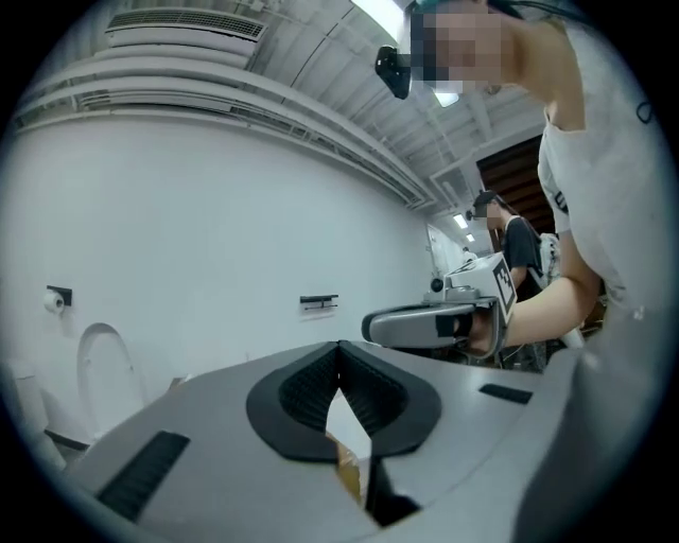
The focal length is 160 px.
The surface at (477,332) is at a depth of 0.13 meters.
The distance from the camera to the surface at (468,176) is 1.87 meters.
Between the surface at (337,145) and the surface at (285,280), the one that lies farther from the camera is the surface at (337,145).
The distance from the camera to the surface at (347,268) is 1.39 meters.
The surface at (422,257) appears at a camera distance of 2.44 meters.
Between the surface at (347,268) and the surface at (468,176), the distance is 2.45 meters.
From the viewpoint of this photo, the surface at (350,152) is 1.49 meters away.
